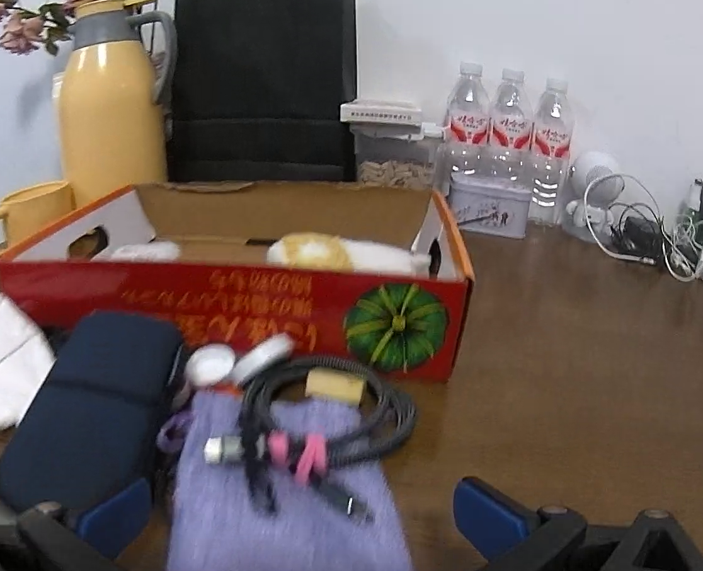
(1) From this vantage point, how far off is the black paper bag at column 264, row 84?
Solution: Roughly 59.6 centimeters.
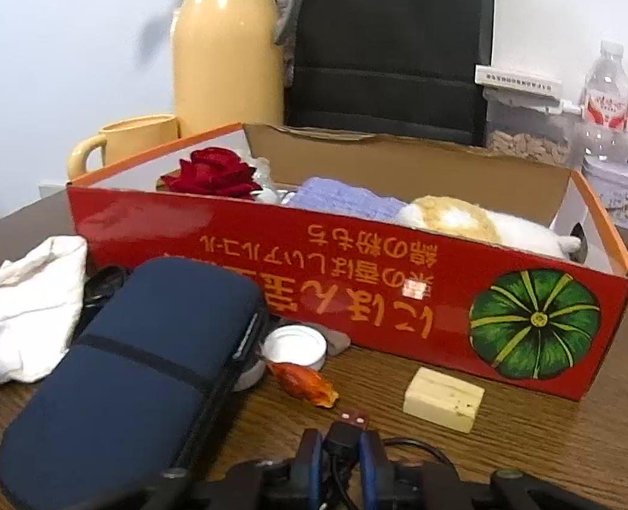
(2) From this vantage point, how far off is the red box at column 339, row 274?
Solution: Roughly 21.2 centimeters.
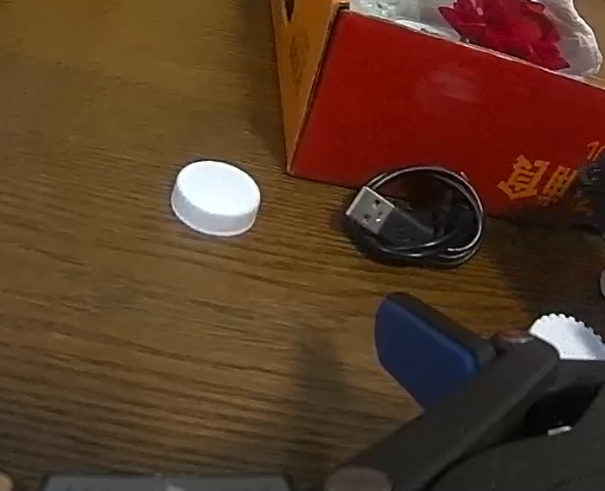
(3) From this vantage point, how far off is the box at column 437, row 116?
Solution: Roughly 23.5 centimeters.
